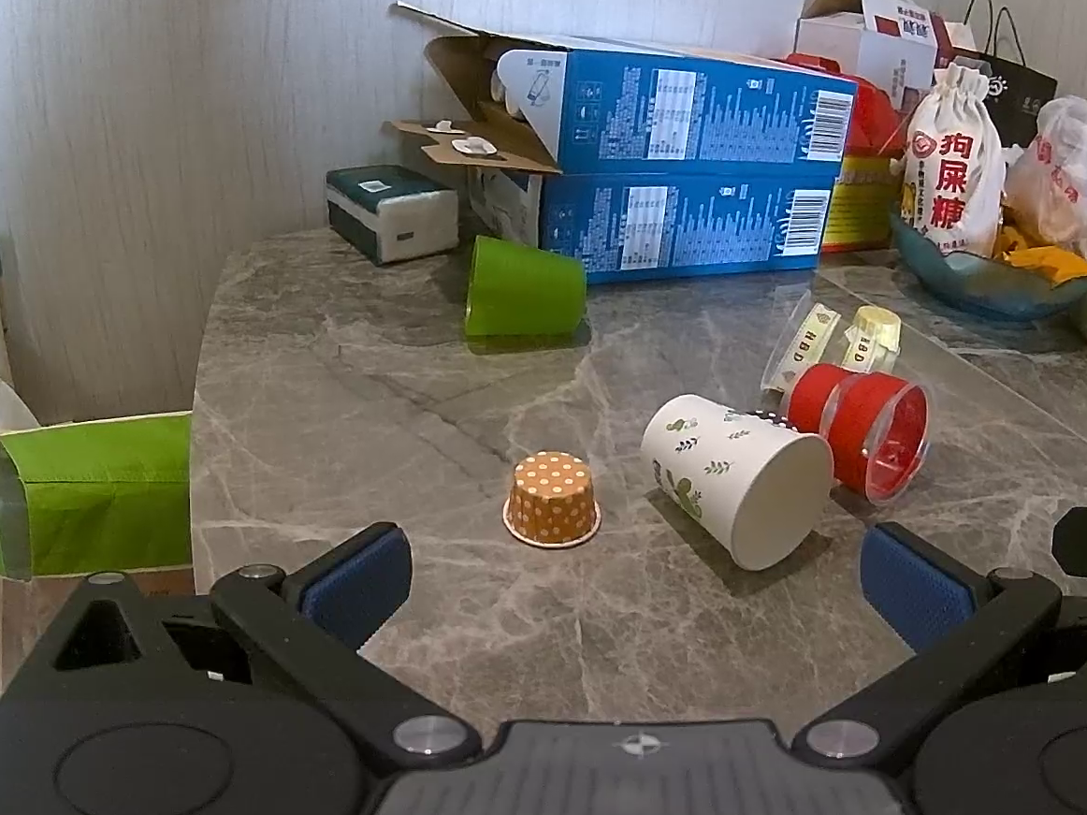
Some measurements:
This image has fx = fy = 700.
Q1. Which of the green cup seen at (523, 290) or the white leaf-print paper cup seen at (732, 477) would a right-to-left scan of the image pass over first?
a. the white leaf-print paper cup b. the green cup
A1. a.

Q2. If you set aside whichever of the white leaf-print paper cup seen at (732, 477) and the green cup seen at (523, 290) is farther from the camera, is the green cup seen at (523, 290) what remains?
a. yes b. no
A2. b.

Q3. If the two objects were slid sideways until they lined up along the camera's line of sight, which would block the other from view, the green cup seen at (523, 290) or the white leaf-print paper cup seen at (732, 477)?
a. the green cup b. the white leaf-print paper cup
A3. b.

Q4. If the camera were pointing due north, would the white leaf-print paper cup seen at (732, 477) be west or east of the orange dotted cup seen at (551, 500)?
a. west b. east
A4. b.

